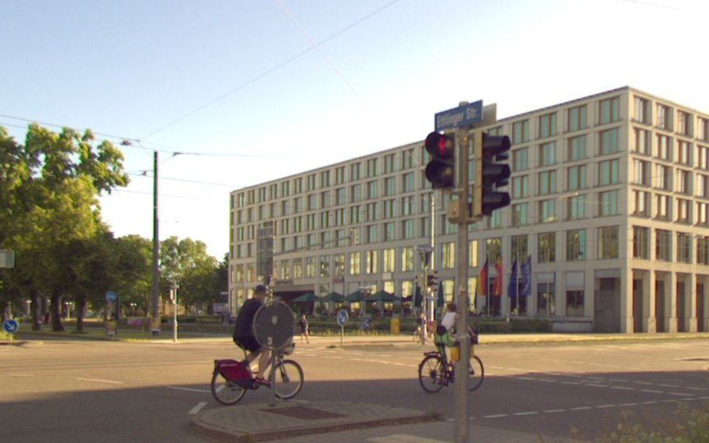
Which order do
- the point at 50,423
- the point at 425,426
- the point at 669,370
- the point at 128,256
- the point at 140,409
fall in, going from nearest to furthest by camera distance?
the point at 425,426 → the point at 50,423 → the point at 140,409 → the point at 669,370 → the point at 128,256

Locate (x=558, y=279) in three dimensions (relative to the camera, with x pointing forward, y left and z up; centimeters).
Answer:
(7661, -2094, -570)

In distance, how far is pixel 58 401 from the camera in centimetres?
1279

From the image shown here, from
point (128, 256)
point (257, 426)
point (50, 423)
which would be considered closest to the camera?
point (257, 426)

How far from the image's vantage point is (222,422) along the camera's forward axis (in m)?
9.31

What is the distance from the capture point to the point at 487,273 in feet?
252

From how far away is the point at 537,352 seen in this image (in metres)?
31.2

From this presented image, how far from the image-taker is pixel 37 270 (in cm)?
5823

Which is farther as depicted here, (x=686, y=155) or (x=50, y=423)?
(x=686, y=155)

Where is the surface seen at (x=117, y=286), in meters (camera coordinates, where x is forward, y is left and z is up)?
(55.54, 16.88, -4.56)

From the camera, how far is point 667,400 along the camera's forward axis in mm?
13917

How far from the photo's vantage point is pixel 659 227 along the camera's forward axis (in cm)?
7419

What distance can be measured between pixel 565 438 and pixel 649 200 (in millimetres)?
70353

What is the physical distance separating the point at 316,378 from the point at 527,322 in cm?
5382

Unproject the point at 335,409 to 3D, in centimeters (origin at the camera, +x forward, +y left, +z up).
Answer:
(1054, 26, -258)

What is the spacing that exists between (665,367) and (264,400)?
56.5ft

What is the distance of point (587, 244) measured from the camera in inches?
2916

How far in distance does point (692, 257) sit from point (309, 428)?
77.4m

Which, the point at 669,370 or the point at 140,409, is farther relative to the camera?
the point at 669,370

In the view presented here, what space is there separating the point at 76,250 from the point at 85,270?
2428 millimetres

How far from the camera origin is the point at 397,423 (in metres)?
9.53

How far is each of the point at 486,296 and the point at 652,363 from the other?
50.0 meters

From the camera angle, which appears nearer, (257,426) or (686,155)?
(257,426)
